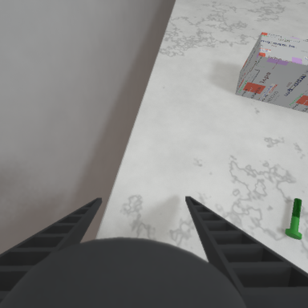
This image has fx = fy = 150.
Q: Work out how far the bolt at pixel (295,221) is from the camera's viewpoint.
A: About 14.3 centimeters
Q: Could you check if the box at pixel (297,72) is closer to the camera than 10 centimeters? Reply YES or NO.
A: NO
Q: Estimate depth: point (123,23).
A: About 38.0 centimeters
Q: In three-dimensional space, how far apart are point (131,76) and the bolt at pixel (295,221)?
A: About 55.1 centimeters
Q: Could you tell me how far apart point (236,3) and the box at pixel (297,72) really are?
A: About 39.2 centimeters
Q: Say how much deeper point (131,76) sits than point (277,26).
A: About 17.2 centimeters
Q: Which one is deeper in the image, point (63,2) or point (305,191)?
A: Point (63,2)
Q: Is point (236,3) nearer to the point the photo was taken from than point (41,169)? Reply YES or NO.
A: NO
